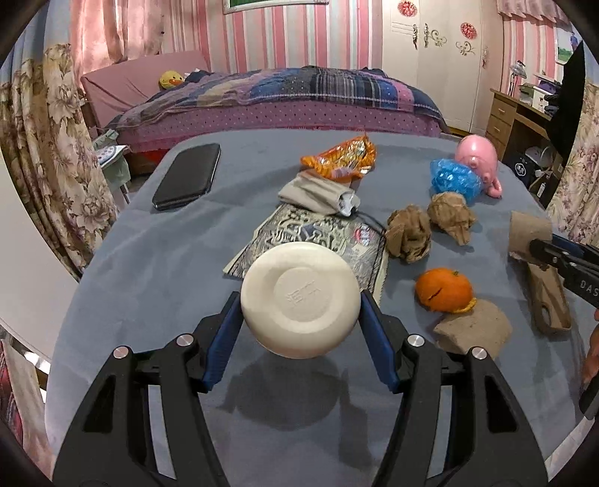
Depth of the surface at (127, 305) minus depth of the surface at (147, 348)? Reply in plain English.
The surface at (127, 305) sits 25 mm further back.

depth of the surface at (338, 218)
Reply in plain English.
Estimated at 213 mm.

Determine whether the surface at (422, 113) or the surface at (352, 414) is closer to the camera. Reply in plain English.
The surface at (352, 414) is closest.

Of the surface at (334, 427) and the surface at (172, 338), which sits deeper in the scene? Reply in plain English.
My answer is the surface at (172, 338).

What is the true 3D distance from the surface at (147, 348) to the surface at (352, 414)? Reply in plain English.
Roughly 150 mm in a straight line.

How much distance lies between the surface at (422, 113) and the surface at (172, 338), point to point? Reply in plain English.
My estimate is 1266 mm.

